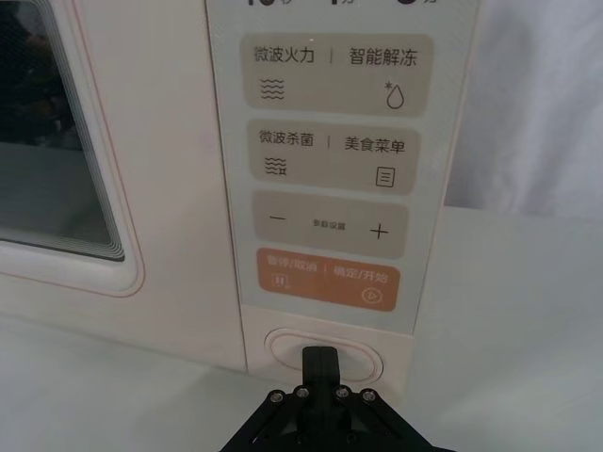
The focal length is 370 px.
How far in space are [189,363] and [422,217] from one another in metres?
0.168

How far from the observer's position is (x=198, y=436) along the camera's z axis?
186 millimetres

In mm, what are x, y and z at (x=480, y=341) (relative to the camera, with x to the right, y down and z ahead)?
(117, 73, 239)

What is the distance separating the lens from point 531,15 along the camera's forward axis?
0.366 metres

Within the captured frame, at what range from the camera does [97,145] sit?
0.507ft

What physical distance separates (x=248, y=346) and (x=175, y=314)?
4.1 centimetres

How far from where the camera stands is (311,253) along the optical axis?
14.9 centimetres

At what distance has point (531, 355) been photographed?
0.228 m

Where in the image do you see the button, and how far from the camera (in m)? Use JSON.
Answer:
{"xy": [354, 363], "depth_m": 0.174}

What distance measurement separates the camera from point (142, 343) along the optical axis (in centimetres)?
21.6

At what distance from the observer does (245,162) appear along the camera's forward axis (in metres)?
0.136

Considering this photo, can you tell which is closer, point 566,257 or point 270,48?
point 270,48

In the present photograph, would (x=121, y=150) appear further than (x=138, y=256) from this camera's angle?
No

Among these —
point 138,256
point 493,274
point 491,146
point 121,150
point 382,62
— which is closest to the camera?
point 382,62

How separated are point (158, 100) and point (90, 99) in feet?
0.105

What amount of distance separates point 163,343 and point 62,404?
0.201 ft

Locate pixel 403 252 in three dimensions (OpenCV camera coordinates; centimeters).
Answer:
(3.8, 0.9, 13.8)

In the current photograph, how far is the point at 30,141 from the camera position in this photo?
0.551 feet
